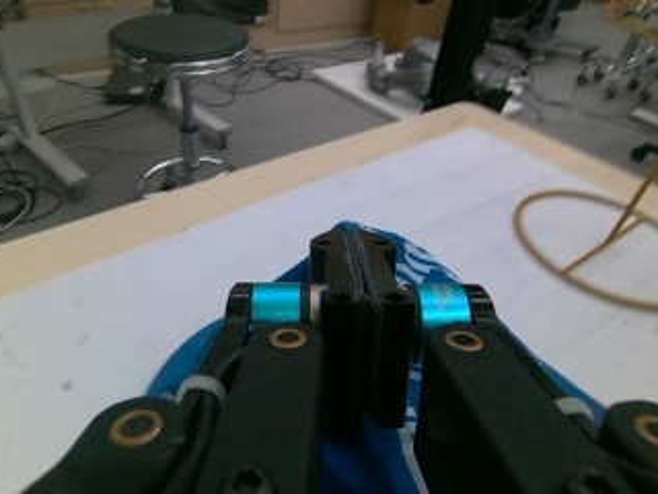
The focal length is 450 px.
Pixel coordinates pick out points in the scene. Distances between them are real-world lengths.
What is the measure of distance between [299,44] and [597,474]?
10.045 ft

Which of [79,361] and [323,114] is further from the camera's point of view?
[323,114]

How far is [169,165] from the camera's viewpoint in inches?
52.45

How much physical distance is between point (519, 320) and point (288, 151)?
4.943 feet

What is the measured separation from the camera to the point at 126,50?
0.906 metres

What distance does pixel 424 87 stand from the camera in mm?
2136

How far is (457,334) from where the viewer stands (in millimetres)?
74

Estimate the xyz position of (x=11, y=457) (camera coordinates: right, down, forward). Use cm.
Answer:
(-15.9, 10.5, 21.3)

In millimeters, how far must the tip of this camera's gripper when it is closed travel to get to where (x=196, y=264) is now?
241

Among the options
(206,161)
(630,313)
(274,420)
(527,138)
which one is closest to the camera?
(274,420)

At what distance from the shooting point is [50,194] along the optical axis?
53.94 inches

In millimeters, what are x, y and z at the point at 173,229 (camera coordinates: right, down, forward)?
(-134, -15, 377)

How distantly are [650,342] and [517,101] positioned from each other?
2423 millimetres

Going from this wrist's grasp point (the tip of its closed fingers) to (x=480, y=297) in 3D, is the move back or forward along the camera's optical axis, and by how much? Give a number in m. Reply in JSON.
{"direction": "back", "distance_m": 0.025}

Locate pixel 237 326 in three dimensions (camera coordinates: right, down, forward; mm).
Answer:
(-17, 15, 82)

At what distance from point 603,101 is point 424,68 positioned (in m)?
1.240

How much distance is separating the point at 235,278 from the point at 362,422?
246mm

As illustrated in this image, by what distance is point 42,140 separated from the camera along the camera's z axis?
1.493m

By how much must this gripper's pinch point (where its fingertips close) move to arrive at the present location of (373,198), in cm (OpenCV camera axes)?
(3.7, -5.3, 31.1)

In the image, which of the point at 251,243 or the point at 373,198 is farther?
the point at 373,198

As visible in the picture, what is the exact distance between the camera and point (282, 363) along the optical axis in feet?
0.213

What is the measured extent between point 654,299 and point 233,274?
1.084 ft

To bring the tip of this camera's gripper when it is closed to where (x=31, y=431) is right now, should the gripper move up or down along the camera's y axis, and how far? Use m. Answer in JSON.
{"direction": "down", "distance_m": 0.089}

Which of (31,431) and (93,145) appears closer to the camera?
(31,431)

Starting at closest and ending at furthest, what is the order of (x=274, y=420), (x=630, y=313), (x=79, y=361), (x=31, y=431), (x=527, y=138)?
1. (x=274, y=420)
2. (x=31, y=431)
3. (x=79, y=361)
4. (x=630, y=313)
5. (x=527, y=138)

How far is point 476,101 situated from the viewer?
80.96 inches

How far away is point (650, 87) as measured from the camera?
9.315ft
